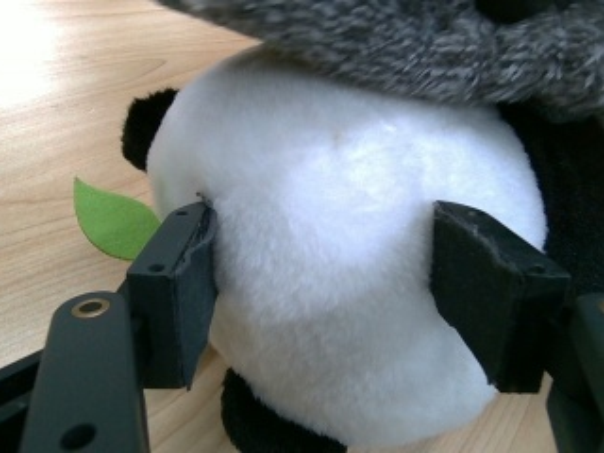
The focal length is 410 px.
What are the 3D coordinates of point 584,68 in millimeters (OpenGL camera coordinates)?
(66, 37, -99)

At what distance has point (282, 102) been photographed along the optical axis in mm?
108

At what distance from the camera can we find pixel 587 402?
0.06 m

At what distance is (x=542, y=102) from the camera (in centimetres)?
11.1

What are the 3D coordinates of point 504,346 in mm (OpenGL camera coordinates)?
(34, -20, -69)

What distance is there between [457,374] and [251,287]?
6.1 centimetres

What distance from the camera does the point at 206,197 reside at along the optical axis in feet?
0.32

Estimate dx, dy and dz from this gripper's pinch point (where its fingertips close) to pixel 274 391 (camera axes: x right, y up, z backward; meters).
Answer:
(-0.012, -0.039, -0.001)

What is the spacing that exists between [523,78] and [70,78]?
0.705ft

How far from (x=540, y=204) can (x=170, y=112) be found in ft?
0.35

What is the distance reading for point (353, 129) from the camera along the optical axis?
10.6 centimetres

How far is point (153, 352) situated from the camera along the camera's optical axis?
0.07 meters

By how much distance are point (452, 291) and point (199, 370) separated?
0.11 m

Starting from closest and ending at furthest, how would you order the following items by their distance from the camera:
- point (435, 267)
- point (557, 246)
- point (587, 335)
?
point (587, 335) < point (435, 267) < point (557, 246)

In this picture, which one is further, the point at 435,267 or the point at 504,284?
the point at 435,267

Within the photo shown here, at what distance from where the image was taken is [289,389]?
0.11 meters

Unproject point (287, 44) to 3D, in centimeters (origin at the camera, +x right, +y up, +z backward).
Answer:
(-0.3, 4.1, -9.2)

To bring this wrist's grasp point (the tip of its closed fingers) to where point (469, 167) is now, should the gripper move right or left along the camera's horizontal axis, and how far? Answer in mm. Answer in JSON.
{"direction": "right", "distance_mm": 37}

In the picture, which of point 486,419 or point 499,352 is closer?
point 499,352

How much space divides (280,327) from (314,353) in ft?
0.04

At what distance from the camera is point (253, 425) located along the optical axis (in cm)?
12.0

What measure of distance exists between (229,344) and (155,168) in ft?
0.17

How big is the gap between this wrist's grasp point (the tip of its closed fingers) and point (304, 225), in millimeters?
14

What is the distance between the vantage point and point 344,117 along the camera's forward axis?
106 mm

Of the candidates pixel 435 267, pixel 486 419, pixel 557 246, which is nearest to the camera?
pixel 435 267

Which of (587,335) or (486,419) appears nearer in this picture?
(587,335)

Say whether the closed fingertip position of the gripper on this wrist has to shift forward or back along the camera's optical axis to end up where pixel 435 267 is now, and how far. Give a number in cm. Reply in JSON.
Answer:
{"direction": "back", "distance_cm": 2.3}
